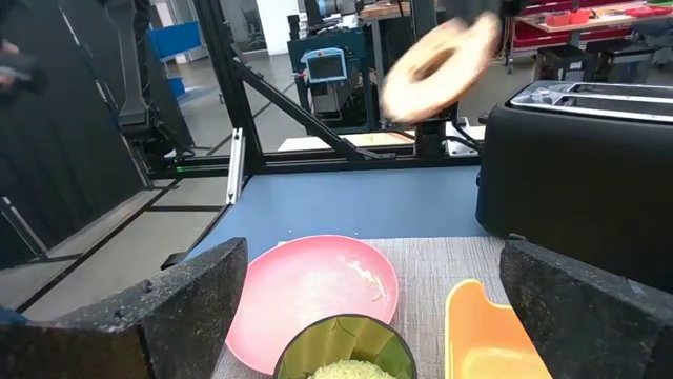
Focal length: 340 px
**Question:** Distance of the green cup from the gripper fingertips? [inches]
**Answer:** approx. 6.3 inches

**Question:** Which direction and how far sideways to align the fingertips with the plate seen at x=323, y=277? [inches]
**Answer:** left 1.1 inches

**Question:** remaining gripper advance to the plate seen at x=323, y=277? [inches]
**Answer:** approx. 10.1 inches

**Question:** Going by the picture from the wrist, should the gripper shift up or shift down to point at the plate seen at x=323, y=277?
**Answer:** down

